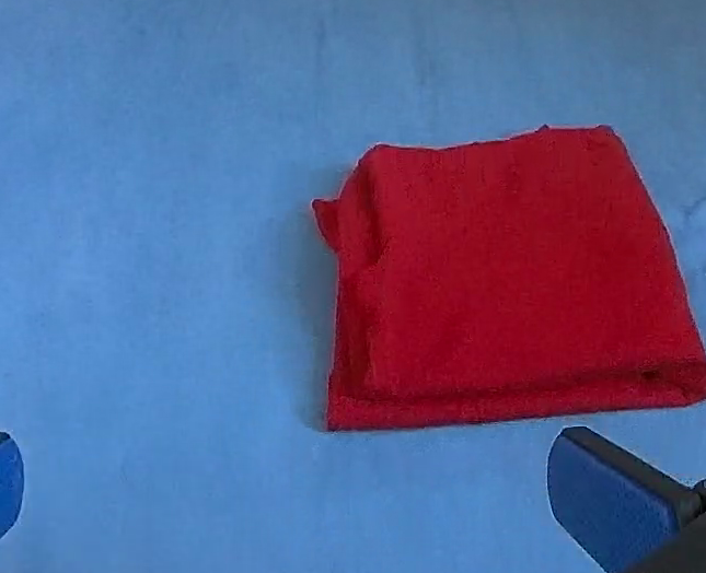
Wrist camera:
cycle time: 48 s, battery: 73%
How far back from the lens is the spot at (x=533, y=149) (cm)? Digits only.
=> 61
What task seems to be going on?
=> The gripper seems to be folding or handling a piece of fabric.
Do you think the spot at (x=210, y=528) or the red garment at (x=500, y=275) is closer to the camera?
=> spot at (x=210, y=528)
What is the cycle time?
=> The cycle time is 48 seconds.
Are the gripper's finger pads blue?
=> Yes, the gripper's finger pads are blue.
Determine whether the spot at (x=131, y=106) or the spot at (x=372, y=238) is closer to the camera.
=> spot at (x=372, y=238)
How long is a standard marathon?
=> A standard marathon is about 42.2 kilometres long.
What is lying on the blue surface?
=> A folded red cloth.
